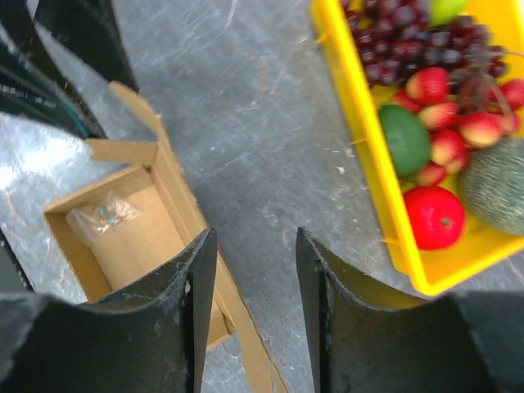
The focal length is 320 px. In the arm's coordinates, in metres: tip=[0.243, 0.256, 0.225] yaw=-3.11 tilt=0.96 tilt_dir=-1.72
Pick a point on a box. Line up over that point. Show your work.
Box: pixel (124, 246)
Where the gripper would land: (210, 223)
Error right in the picture ≈ -0.089 m
Error up in the picture ≈ -0.021 m
Picture right, in the arm's axes = (cos(yaw), sin(yaw)) = (cos(-3.11), sin(-3.11)) = (-1.000, -0.032)
Picture up, in the arm's axes = (-sin(yaw), cos(yaw)) = (0.032, -1.000)
Move = error right · picture right + error up · picture up = -0.089 · (-1.000, -0.032) + (-0.021) · (0.032, -1.000) = (0.088, 0.024) m
New position = tip + move = (0.243, 0.256) + (0.088, 0.024) = (0.331, 0.280) m
Length of the move = √(0.088² + 0.024²) = 0.091 m
Lined up before moving (within 0.02 m)? 0.091 ≥ 0.02, so no
